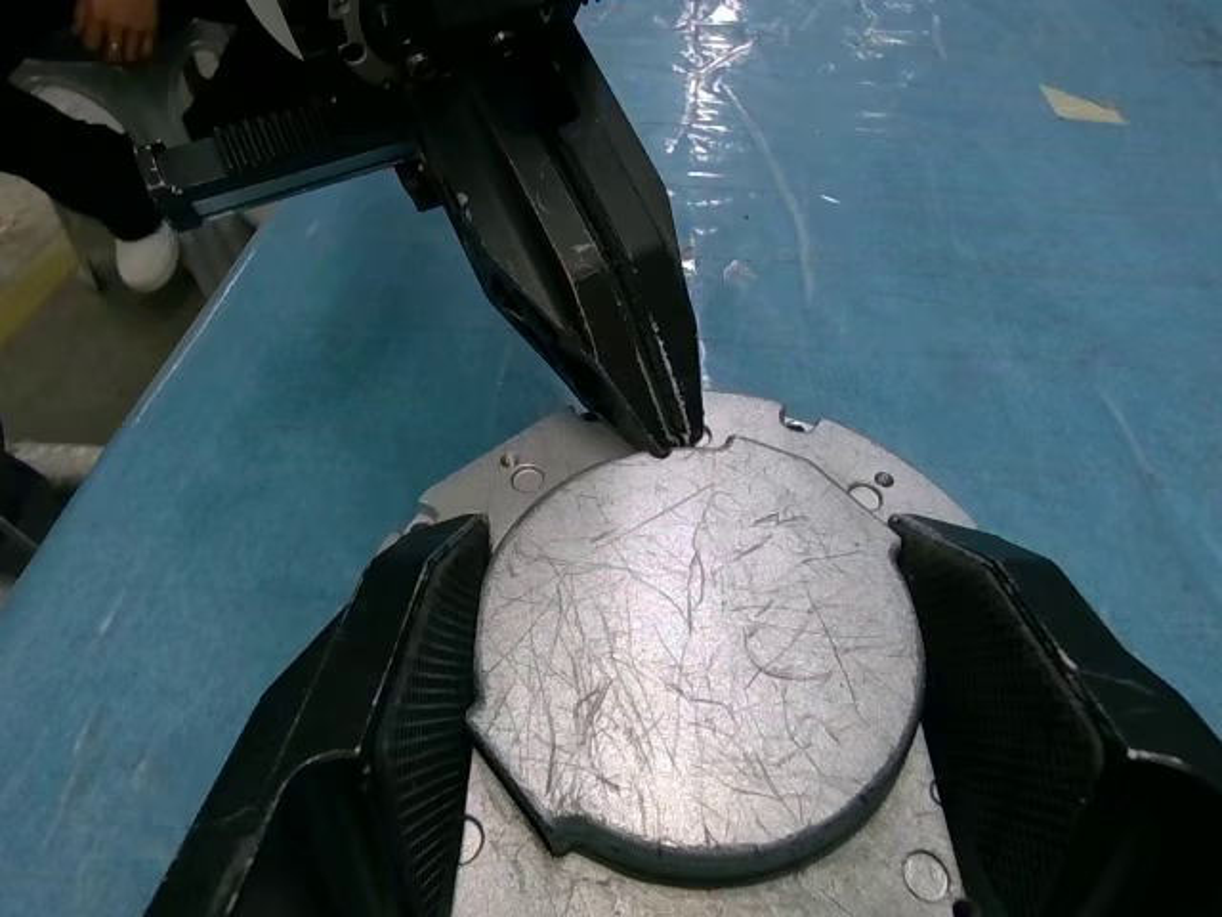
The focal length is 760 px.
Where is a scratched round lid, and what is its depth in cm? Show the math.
Position in the image: (697, 648)
Endpoints: (474, 707), (917, 628)
Span in the image = √((917 - 474)² + (707 - 628)²) = 450 px
Real span ≈ 5.0 cm
Depth = focal length × real span / span in the image = 760 × 5.0 / 450 = 8.4 cm
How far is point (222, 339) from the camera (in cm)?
20.6
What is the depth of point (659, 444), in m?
0.104
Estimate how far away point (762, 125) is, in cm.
28.1
